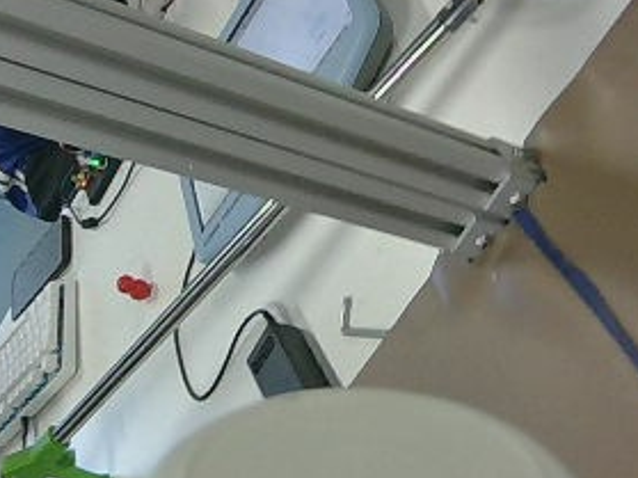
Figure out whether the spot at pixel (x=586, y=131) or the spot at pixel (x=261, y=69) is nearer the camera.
the spot at pixel (x=261, y=69)

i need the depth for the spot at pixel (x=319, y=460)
0.132 m

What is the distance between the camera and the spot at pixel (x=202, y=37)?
0.475 m

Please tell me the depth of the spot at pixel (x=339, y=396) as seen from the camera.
0.145 m

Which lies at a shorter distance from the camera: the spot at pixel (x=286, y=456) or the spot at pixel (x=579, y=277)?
the spot at pixel (x=286, y=456)

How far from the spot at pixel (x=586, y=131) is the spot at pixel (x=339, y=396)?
0.452 m

